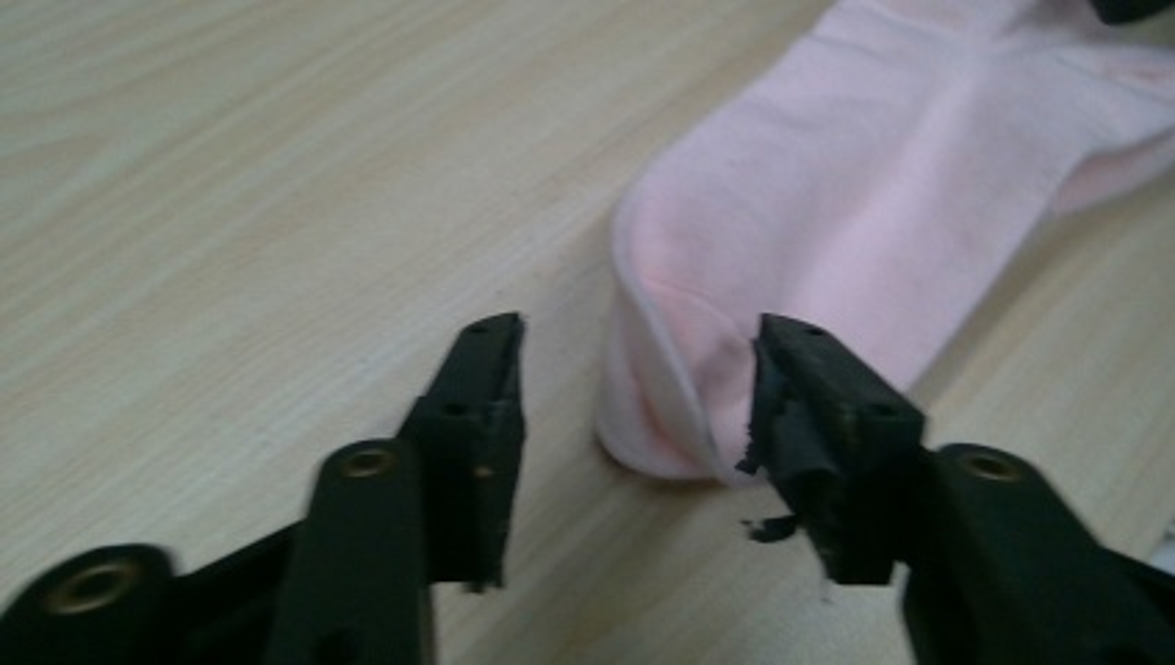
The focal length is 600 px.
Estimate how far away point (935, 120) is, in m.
0.16
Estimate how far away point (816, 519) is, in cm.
7.6
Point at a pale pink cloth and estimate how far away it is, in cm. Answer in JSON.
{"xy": [951, 117], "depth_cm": 15.8}
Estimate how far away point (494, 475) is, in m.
0.08
